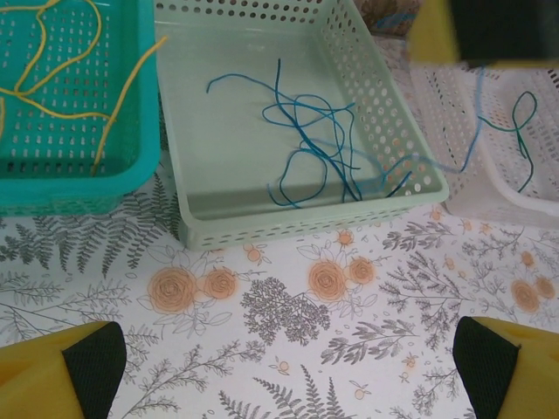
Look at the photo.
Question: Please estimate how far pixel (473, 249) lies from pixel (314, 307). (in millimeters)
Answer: 231 millimeters

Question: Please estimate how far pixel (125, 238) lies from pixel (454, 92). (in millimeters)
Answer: 387 millimeters

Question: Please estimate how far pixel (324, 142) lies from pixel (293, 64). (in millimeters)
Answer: 132 millimeters

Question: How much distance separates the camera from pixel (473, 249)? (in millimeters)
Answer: 418 millimeters

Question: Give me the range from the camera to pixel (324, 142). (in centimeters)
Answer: 41.8 centimeters

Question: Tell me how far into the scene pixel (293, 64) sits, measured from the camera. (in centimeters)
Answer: 46.4 centimeters

